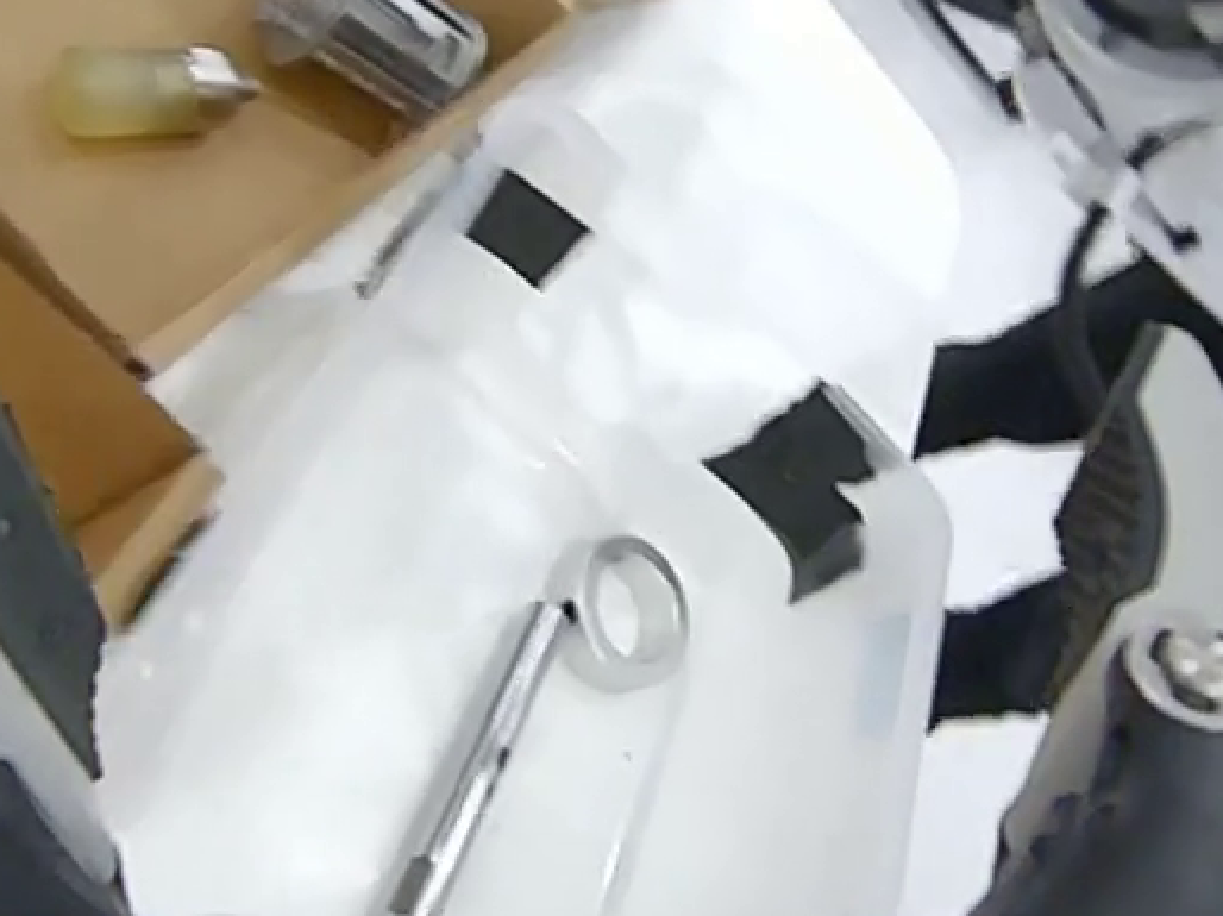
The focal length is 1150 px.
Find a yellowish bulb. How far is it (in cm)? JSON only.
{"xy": [143, 96], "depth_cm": 31.7}
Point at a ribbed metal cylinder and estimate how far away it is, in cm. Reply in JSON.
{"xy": [367, 13], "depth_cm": 35.8}
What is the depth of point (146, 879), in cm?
25.5
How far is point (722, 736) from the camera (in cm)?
39.6
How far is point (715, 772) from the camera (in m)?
0.388
